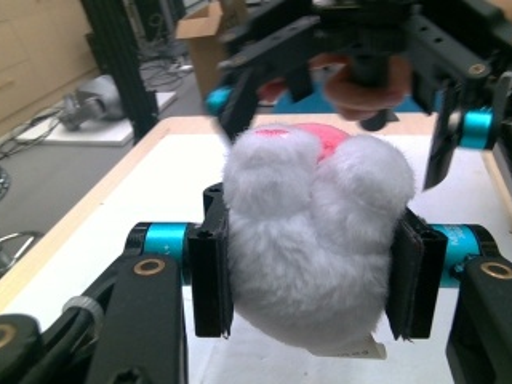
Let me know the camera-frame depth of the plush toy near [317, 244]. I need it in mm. approximately 79 mm
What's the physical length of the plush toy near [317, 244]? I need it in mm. approximately 57 mm
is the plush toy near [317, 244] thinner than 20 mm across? no
